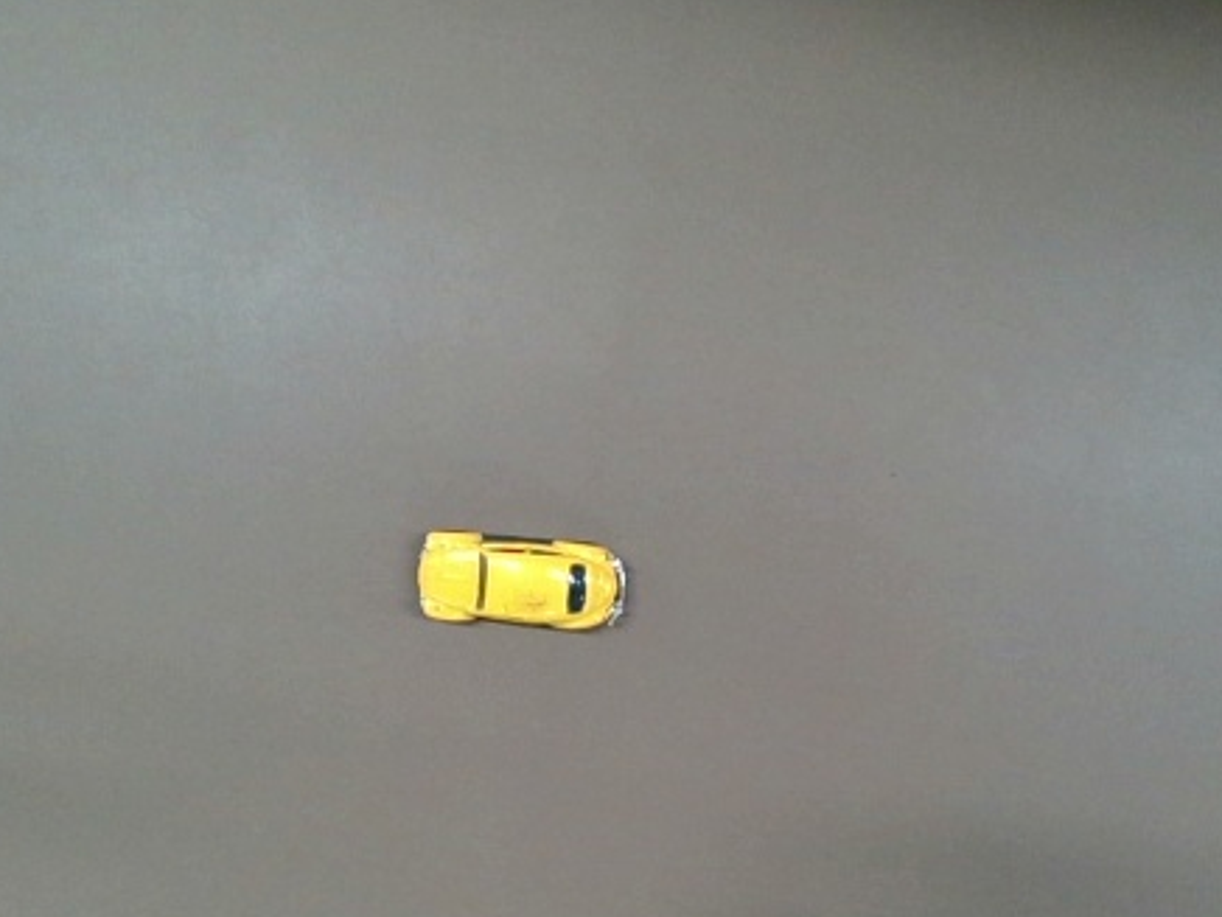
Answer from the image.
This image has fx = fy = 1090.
the yellow beetle car estimated length: 10.7 centimetres
the yellow beetle car width (real): 4.4 centimetres
